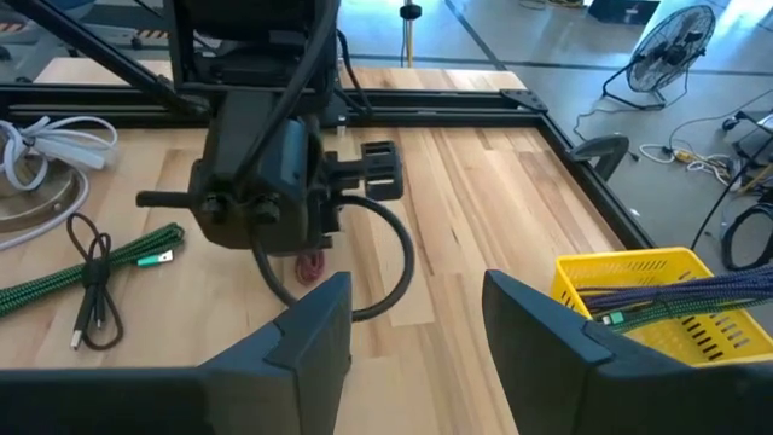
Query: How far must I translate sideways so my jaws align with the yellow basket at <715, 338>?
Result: 294 millimetres to the right.
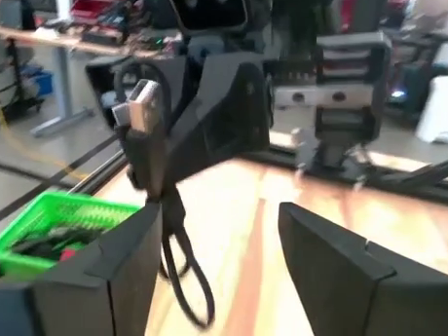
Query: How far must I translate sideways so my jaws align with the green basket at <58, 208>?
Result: 183 millimetres to the left.
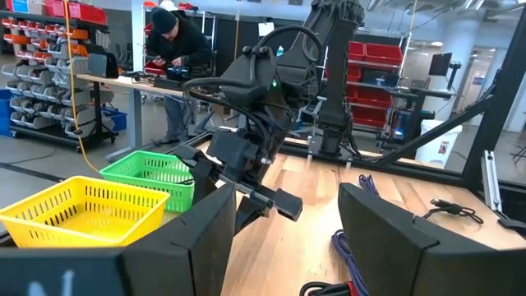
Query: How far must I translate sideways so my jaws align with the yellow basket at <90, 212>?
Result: 270 millimetres to the left.
